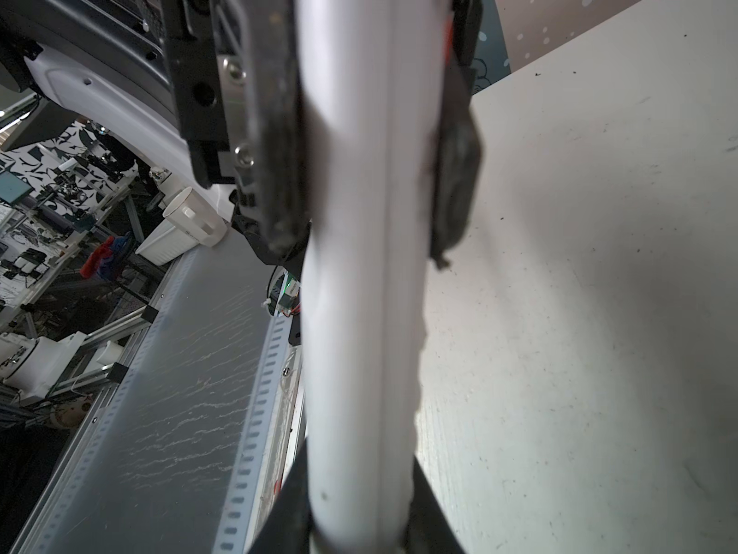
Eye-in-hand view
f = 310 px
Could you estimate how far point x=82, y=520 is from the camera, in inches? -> Estimated at 15.7 inches.
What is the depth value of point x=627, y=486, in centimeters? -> Around 17.9 centimeters.
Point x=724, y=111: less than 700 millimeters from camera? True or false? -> true
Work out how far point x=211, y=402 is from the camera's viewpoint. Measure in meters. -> Maybe 0.396 meters.
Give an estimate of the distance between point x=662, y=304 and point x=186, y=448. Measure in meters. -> roughly 0.481 meters
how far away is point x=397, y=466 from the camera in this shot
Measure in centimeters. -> 6.1 centimeters from the camera.
